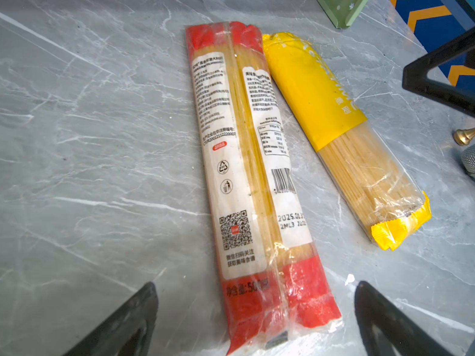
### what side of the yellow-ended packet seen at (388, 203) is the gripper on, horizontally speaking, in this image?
left

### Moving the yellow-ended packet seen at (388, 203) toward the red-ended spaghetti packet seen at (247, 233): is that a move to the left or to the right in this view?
left

